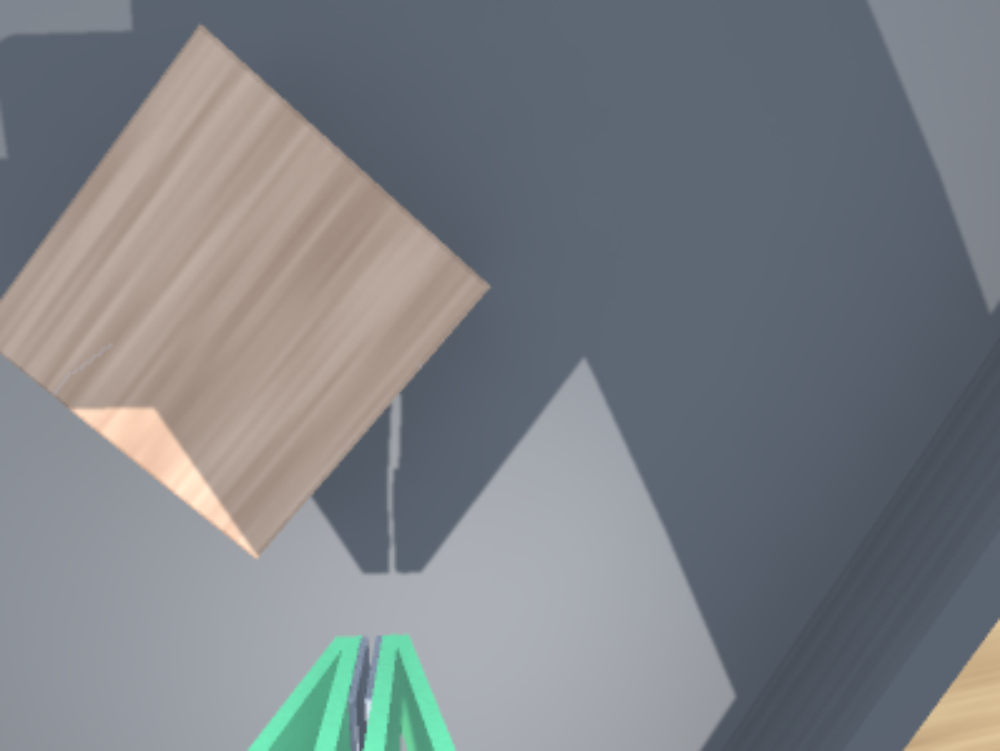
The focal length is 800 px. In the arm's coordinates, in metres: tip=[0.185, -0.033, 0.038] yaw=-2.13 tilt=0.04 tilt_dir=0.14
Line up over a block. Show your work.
Block: pixel (229, 297)
Where the gripper would land: (392, 597)
Error right in the image: about -0.016 m
Error up in the image: about 0.048 m
Image right, in the arm's axes = (cos(yaw), sin(yaw)) = (cos(-2.13), sin(-2.13)) = (-0.531, -0.848)
Image up, in the arm's axes = (-sin(yaw), cos(yaw)) = (0.848, -0.531)
Move = error right * image right + error up * image up = -0.016 * (-0.531, -0.848) + 0.048 * (0.848, -0.531) = (0.049, -0.012) m
Target = tip + move = (0.185, -0.033) + (0.049, -0.012) = (0.234, -0.045) m
Length of the move = sqrt(0.049^2 + (-0.012)^2) = 0.050 m
Lined up to begin with (within 0.02 m)? 0.050 >= 0.02, so no
